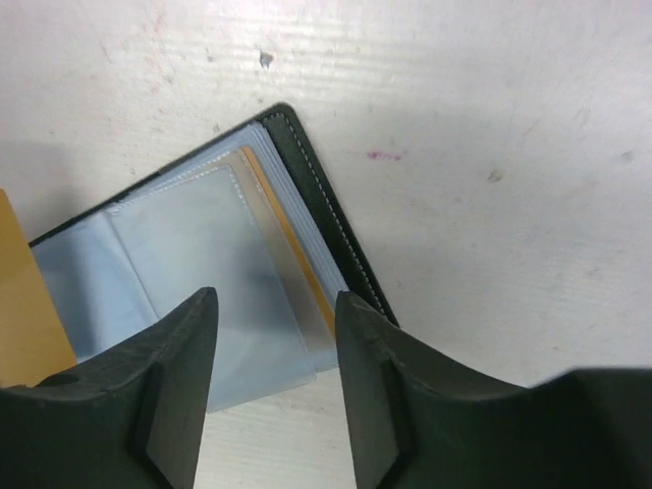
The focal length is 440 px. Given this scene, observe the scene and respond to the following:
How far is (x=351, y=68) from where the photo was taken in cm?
15.9

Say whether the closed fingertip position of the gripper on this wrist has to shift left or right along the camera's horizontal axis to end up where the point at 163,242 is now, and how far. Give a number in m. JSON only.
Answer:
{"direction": "left", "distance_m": 0.047}

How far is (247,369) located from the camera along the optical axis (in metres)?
0.194

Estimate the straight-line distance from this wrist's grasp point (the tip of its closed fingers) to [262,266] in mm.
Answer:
30

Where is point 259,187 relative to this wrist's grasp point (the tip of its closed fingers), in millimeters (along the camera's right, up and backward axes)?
(-8, 40, -19)

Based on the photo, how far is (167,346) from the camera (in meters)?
0.089

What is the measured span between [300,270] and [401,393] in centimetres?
10.7

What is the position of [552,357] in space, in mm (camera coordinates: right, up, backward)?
(91, -46, -187)

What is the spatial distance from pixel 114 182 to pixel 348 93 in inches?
3.96

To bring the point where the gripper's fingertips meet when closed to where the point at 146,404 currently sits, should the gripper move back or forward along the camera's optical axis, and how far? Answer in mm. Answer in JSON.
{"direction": "back", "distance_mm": 79}

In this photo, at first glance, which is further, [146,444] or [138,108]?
[138,108]

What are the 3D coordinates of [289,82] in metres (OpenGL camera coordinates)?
(-0.014, 0.059, -0.161)

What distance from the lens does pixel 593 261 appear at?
0.574 ft

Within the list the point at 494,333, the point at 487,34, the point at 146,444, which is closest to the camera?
the point at 146,444

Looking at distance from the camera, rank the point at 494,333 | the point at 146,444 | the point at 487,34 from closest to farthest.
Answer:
1. the point at 146,444
2. the point at 487,34
3. the point at 494,333

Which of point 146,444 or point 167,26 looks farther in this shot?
point 167,26

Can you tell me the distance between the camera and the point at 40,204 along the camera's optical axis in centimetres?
17.9

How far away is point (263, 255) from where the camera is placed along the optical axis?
0.573ft

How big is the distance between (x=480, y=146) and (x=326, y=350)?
101mm

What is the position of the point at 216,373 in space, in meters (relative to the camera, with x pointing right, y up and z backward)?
(-0.049, -0.058, -0.195)

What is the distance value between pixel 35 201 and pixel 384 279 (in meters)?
0.152

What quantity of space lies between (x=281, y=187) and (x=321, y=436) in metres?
0.117

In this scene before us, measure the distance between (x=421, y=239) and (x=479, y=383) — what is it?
10.6cm

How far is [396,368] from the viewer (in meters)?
0.082

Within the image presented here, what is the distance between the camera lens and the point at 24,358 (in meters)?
0.147

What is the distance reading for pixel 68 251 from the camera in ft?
0.570

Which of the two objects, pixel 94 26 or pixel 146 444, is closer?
pixel 146 444
